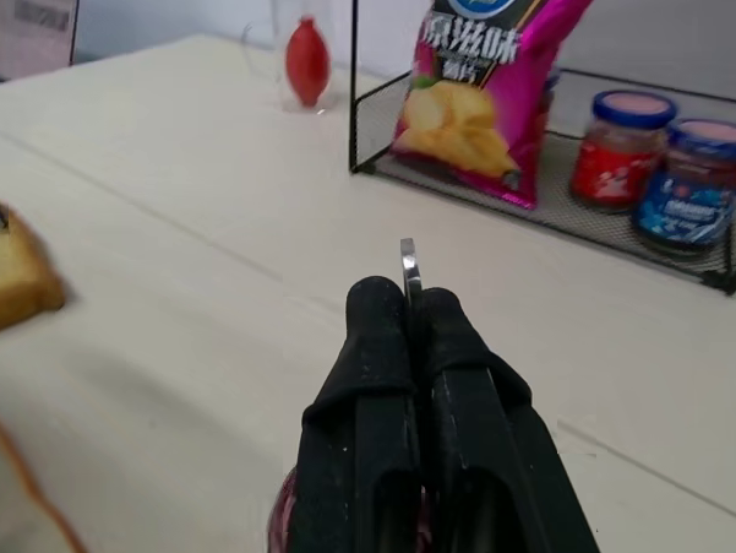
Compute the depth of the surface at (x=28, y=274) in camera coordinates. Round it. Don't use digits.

twenty-eight centimetres

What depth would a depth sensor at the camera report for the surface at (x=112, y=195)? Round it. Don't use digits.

thirty-nine centimetres

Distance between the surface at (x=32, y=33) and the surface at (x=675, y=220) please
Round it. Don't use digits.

one hundred ten centimetres

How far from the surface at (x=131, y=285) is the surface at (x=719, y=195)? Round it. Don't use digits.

thirty-eight centimetres

